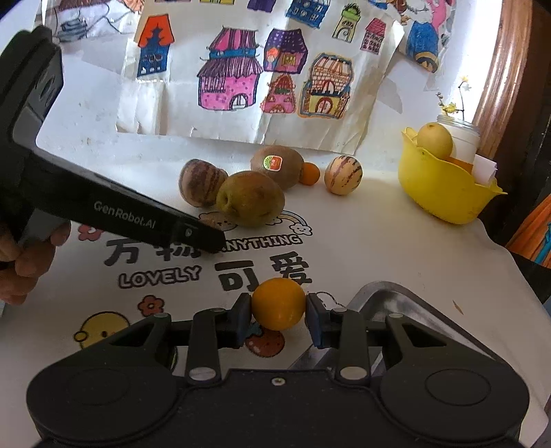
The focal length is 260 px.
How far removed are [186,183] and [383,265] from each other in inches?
8.19

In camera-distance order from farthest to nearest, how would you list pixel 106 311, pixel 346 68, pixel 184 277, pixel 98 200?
pixel 346 68 > pixel 184 277 > pixel 106 311 > pixel 98 200

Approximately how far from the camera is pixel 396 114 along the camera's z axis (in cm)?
39.1

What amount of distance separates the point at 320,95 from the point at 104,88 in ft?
0.95

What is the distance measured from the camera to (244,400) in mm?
46

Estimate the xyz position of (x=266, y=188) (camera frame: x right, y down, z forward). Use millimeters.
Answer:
(-11, -42, 218)

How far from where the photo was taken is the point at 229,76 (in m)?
0.27

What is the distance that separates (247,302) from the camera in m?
0.12

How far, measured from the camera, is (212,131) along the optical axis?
0.979 feet

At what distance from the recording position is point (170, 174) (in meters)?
0.29

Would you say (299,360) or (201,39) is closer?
(299,360)

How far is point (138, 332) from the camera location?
0.07 metres

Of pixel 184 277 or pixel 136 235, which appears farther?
pixel 184 277

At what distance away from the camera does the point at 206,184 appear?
0.23 m

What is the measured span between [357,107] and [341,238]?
0.23m

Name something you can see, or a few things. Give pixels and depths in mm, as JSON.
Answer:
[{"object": "metal tray", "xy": [413, 310], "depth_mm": 193}, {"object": "round orange fruit", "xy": [278, 303], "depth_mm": 129}, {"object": "small orange", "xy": [309, 173], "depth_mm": 333}, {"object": "white jar", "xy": [461, 138], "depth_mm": 292}]

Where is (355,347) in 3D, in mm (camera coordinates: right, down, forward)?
(22, 32, 68)

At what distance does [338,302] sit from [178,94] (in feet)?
0.94
